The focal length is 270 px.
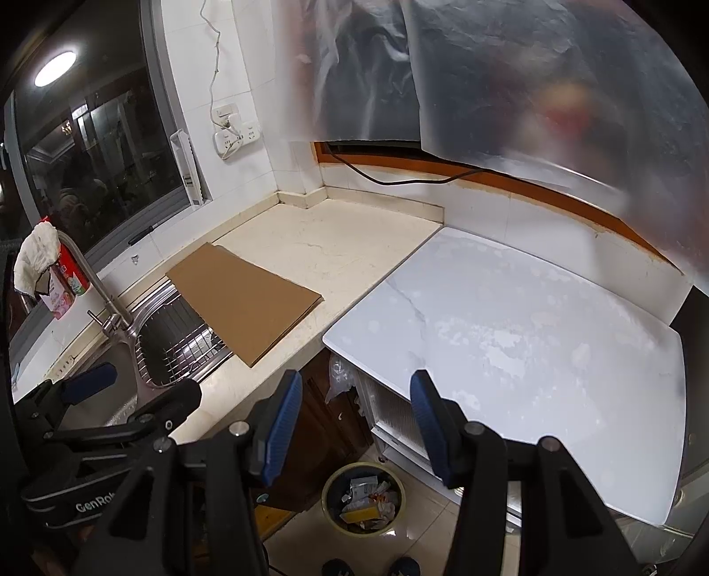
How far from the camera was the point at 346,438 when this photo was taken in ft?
2.390

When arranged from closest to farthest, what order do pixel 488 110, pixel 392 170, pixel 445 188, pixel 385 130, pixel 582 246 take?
pixel 488 110
pixel 582 246
pixel 385 130
pixel 445 188
pixel 392 170

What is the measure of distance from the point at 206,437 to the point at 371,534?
0.557 meters

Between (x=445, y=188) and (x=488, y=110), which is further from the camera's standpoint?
(x=445, y=188)

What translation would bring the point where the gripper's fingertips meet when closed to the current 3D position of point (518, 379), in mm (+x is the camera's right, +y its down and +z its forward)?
(211, 61, 170)

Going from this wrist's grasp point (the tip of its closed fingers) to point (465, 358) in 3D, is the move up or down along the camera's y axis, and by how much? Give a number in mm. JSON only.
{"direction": "down", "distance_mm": 36}

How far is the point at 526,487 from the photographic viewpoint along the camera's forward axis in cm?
5.5

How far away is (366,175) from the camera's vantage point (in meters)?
0.615

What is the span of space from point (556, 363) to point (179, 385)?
421 mm

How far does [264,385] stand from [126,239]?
0.719 meters

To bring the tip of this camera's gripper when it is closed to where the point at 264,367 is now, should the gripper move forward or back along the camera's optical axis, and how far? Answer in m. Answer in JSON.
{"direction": "forward", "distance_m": 0.247}

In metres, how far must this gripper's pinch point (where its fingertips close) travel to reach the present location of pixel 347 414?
0.587

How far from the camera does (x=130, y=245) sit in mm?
614

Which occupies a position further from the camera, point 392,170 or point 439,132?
point 392,170

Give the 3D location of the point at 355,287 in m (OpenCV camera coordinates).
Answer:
(-0.001, -0.030, 0.474)

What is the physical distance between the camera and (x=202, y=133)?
0.568 m

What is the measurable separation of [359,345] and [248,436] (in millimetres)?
315

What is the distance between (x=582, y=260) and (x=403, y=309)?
0.381m

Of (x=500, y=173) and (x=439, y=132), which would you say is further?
(x=500, y=173)

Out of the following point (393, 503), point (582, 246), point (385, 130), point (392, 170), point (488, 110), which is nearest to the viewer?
point (488, 110)

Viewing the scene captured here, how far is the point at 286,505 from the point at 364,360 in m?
0.623

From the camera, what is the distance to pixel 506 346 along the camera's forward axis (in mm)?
339

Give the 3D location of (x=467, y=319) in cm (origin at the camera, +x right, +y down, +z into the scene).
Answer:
(16.9, 2.3, 38.7)

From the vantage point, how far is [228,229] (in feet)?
2.511

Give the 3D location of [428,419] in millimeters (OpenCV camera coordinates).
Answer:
(25, 40, 87)

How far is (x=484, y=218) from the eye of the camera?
0.509 metres

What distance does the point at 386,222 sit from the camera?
636 millimetres
